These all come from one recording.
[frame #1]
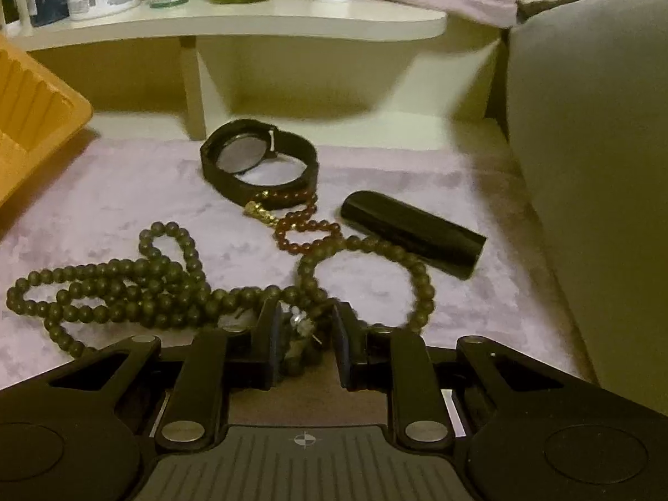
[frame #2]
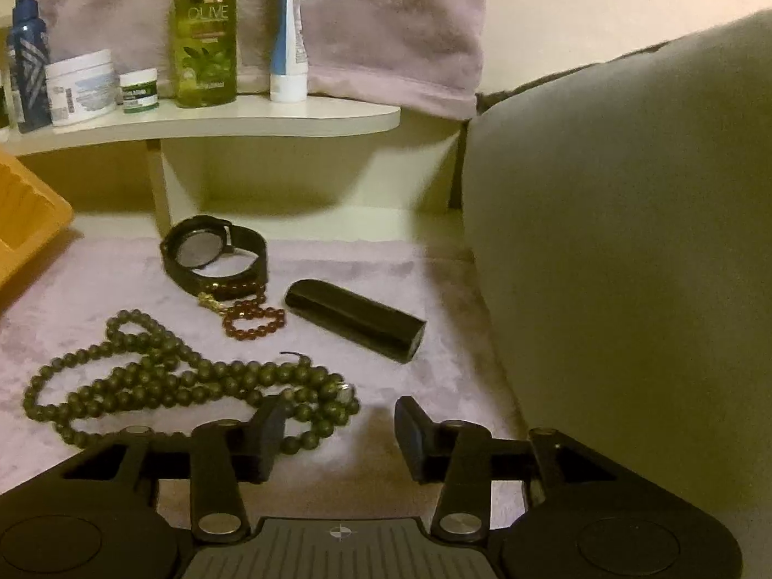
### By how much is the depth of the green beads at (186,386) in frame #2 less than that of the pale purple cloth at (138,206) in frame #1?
5 cm.

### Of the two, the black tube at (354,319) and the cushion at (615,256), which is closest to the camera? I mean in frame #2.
The cushion.

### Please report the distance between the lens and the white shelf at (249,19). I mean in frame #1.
Approx. 24 cm.

